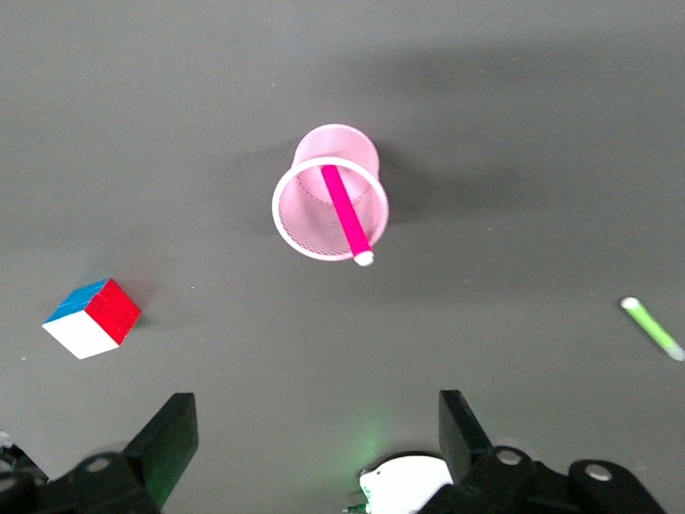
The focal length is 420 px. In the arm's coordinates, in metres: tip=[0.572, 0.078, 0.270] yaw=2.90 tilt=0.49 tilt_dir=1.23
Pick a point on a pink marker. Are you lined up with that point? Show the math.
Pink marker: at (353, 229)
Spot straight below the gripper: (345, 203)
Offset right in the image ≈ 0.008 m
Offset up in the image ≈ -0.015 m
Image right, in the arm's axes = (cos(yaw), sin(yaw)) = (cos(2.90), sin(2.90)) = (-0.971, 0.239)
Image up, in the arm's axes = (-sin(yaw), cos(yaw)) = (-0.239, -0.971)
Move = offset right × image right + offset up × image up = 0.008 × (-0.971, 0.239) + (-0.015) × (-0.239, -0.971) = (-0.004, 0.016) m
Target = tip + move = (0.572, 0.078) + (-0.004, 0.016) = (0.568, 0.094) m
Length of the move = √((-0.004)² + 0.016²) = 0.016 m
Lined up (within 0.02 m)? 0.016 < 0.02, so yes
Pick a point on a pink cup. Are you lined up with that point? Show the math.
Pink cup: at (305, 216)
Spot straight below the gripper: (345, 203)
Offset right in the image ≈ -0.038 m
Offset up in the image ≈ -0.030 m
Image right, in the arm's axes = (cos(yaw), sin(yaw)) = (cos(2.90), sin(2.90)) = (-0.971, 0.239)
Image up, in the arm's axes = (-sin(yaw), cos(yaw)) = (-0.239, -0.971)
Move = offset right × image right + offset up × image up = -0.038 × (-0.971, 0.239) + (-0.030) × (-0.239, -0.971) = (0.044, 0.020) m
Target = tip + move = (0.572, 0.078) + (0.044, 0.020) = (0.616, 0.098) m
Length of the move = √(0.044² + 0.020²) = 0.048 m
Lined up (within 0.02 m)? 0.048 ≥ 0.02, so no
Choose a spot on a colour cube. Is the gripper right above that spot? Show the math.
Colour cube: at (91, 323)
Spot straight below the gripper: (345, 203)
Offset right in the image ≈ -0.285 m
Offset up in the image ≈ -0.160 m
Image right, in the arm's axes = (cos(yaw), sin(yaw)) = (cos(2.90), sin(2.90)) = (-0.971, 0.239)
Image up, in the arm's axes = (-sin(yaw), cos(yaw)) = (-0.239, -0.971)
Move = offset right × image right + offset up × image up = -0.285 × (-0.971, 0.239) + (-0.160) × (-0.239, -0.971) = (0.315, 0.087) m
Target = tip + move = (0.572, 0.078) + (0.315, 0.087) = (0.887, 0.165) m
Length of the move = √(0.315² + 0.087²) = 0.327 m
Lined up (within 0.02 m)? 0.327 ≥ 0.02, so no
